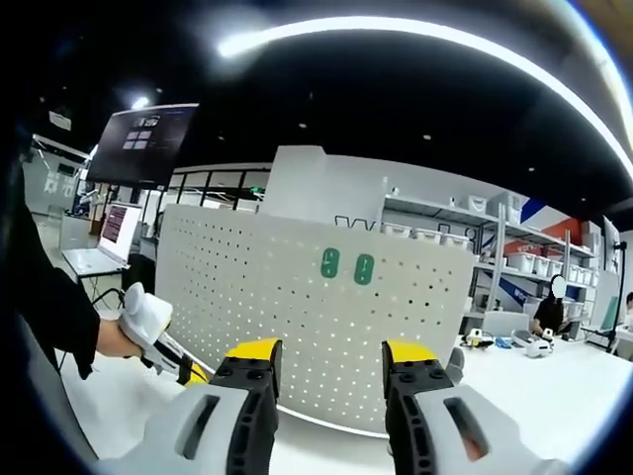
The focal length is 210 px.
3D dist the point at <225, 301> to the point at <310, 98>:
2.52 m
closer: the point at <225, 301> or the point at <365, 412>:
the point at <365, 412>
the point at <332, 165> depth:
2.89 m
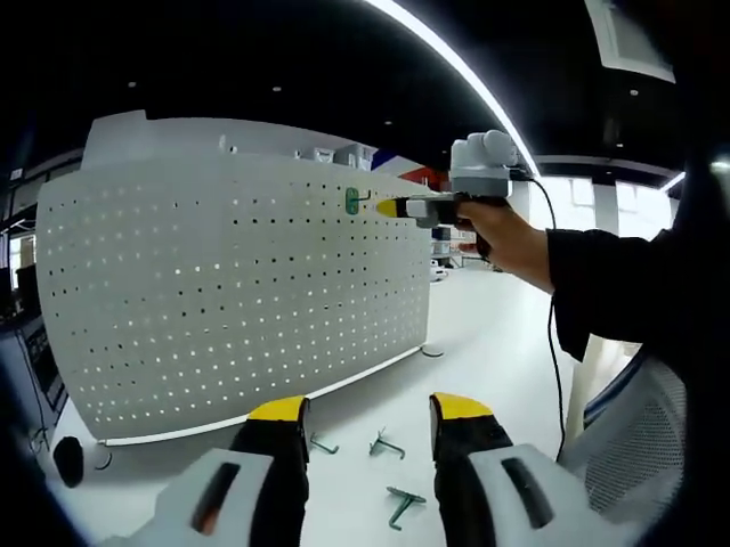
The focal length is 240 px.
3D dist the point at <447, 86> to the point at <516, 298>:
2.72 m
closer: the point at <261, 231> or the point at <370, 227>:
the point at <261, 231>
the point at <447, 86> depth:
2.08 m
